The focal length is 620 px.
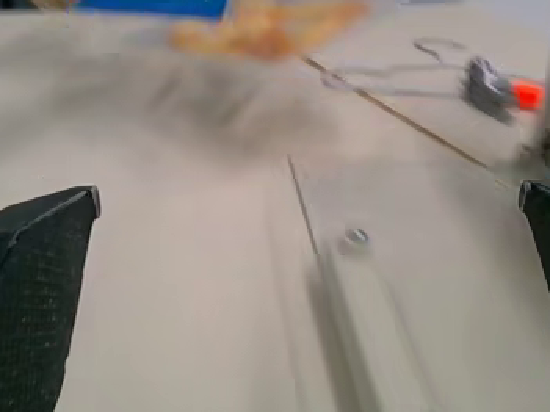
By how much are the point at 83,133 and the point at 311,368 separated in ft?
0.767

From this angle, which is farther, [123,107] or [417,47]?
[417,47]

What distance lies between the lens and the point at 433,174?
0.394 metres

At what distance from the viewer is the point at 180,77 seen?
1.639 ft

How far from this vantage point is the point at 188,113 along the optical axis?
0.439 metres

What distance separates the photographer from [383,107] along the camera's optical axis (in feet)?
1.611

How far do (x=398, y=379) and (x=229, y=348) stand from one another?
67 mm

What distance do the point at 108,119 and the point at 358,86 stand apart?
0.214 meters

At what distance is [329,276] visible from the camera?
276 millimetres

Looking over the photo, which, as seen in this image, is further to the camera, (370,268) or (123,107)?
(123,107)

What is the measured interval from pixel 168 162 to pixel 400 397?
0.709ft

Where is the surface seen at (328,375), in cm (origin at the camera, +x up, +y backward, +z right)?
(-6.4, -24.0, 2.0)

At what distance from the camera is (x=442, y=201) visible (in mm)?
366

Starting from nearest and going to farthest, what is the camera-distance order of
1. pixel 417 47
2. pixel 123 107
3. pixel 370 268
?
pixel 370 268, pixel 123 107, pixel 417 47

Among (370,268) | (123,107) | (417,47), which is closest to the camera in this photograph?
(370,268)

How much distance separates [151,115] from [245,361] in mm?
239

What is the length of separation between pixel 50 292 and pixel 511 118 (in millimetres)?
464

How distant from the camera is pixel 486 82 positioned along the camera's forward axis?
0.509 meters

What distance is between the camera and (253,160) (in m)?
0.389

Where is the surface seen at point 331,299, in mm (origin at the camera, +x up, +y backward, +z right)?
(-40, -269, 24)

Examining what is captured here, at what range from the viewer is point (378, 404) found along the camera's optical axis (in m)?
0.210

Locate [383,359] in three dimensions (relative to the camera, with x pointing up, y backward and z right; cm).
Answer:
(-5.5, -22.7, 3.9)
